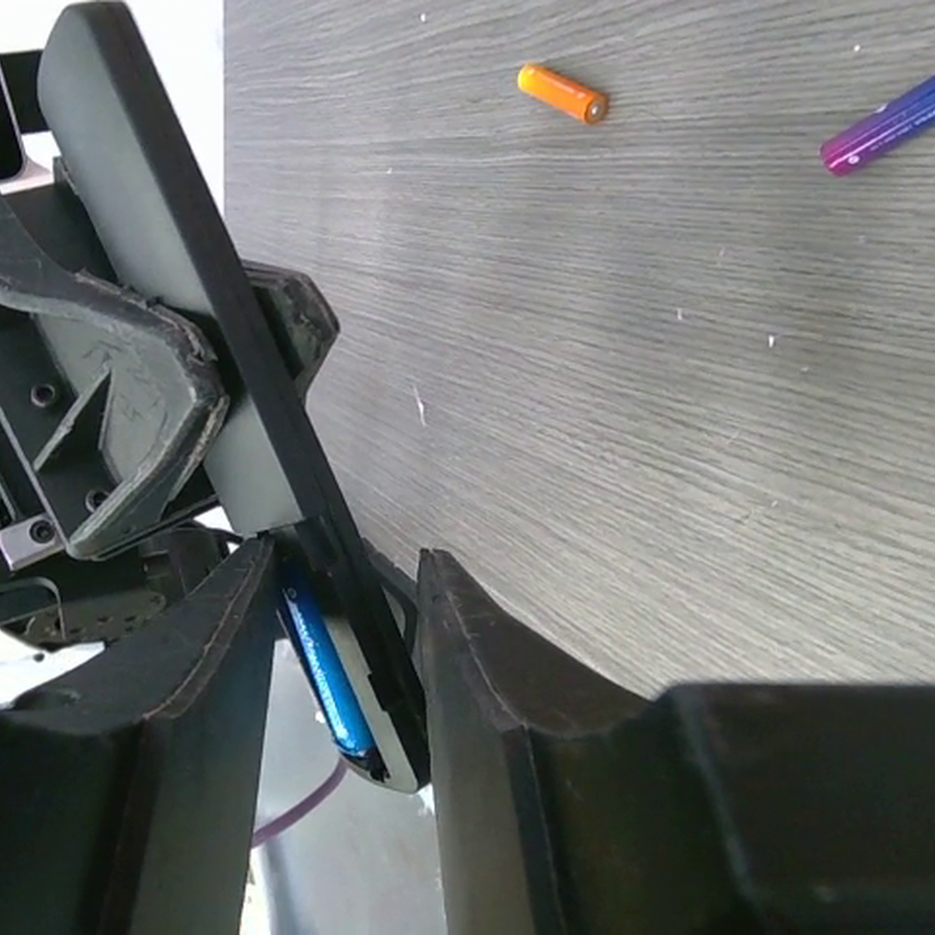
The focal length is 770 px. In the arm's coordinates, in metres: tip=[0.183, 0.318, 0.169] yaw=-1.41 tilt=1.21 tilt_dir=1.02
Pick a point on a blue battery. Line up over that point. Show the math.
Blue battery: pixel (339, 700)
Spot straight below the gripper: (828, 481)
Offset right in the picture ≈ 0.015 m (as if seen from straight overhead; perspective puts the point's pixel left of the landing spot)
Offset up in the picture ≈ -0.021 m
Picture right, in the arm's axes = (cos(yaw), sin(yaw)) = (cos(-1.41), sin(-1.41)) = (0.160, -0.987)
Picture up, in the arm's axes = (-sin(yaw), cos(yaw)) = (0.987, 0.160)
Move = offset right × picture right + offset up × picture up = 0.015 × (0.160, -0.987) + (-0.021) × (0.987, 0.160) = (-0.018, -0.018) m
New position = tip + move = (0.183, 0.318) + (-0.018, -0.018) = (0.165, 0.300) m
Distance to move = √((-0.018)² + (-0.018)²) = 0.025 m
Lined up to begin with (within 0.02 m)? 0.025 ≥ 0.02, so no
